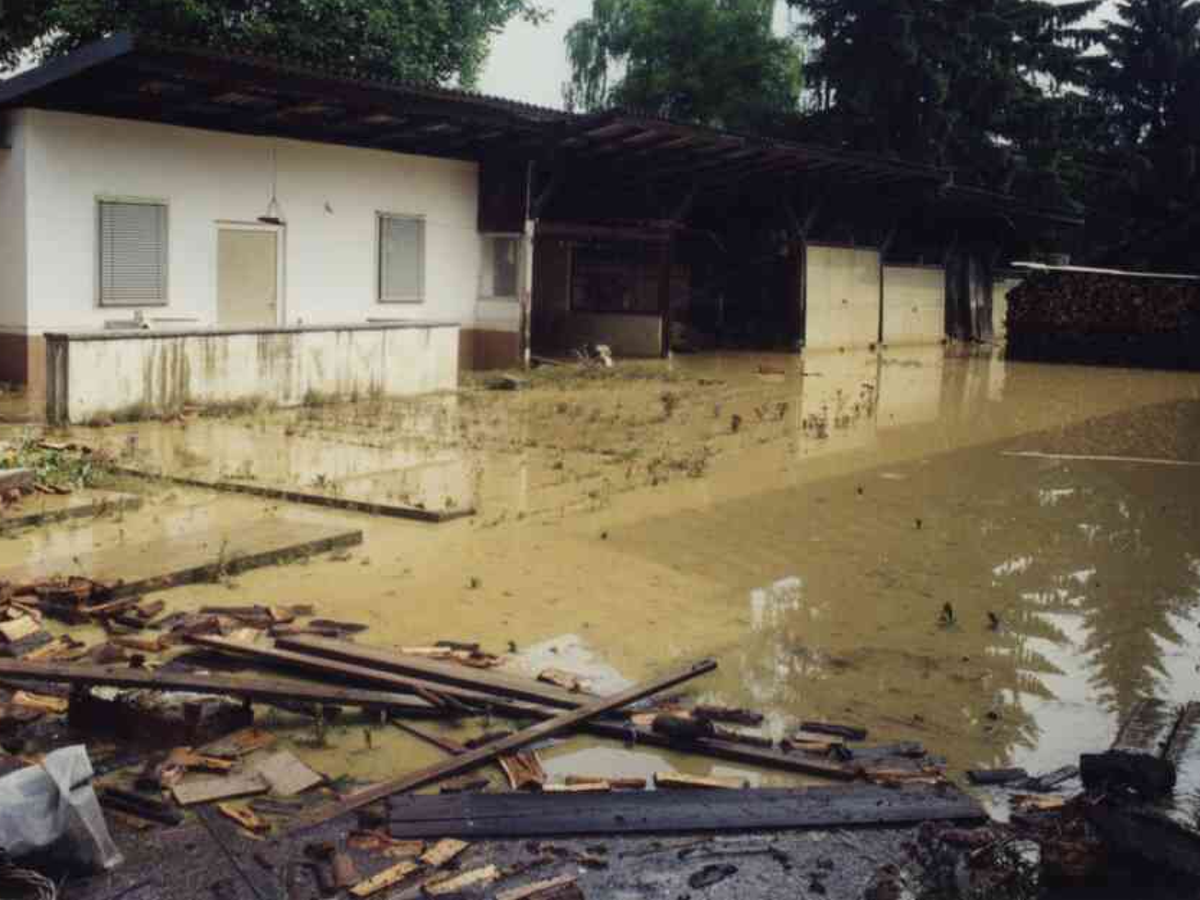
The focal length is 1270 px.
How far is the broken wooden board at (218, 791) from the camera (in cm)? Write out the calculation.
Edge pixels: (171, 794), (263, 780)
True size ≈ 31.8 cm
Size in pixels = √((263 - 171)² + (794 - 780)²) = 93 px
Distance = focal length × true size / size in pixels = 1270 × 31.8 / 93 = 434.3 cm
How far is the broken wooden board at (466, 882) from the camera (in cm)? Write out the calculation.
Edge pixels: (423, 892), (501, 872)
True size ≈ 23.9 cm
Size in pixels = √((501 - 423)² + (892 - 872)²) = 81 px
Distance = focal length × true size / size in pixels = 1270 × 23.9 / 81 = 374.7 cm
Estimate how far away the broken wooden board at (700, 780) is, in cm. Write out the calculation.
Edge pixels: (652, 780), (746, 782)
True size ≈ 33.0 cm
Size in pixels = √((746 - 652)² + (782 - 780)²) = 94 px
Distance = focal length × true size / size in pixels = 1270 × 33.0 / 94 = 445.9 cm
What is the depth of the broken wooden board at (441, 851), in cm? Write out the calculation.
Edge pixels: (425, 864), (461, 839)
True size ≈ 13.7 cm
Size in pixels = √((461 - 425)² + (864 - 839)²) = 44 px
Distance = focal length × true size / size in pixels = 1270 × 13.7 / 44 = 395.4 cm
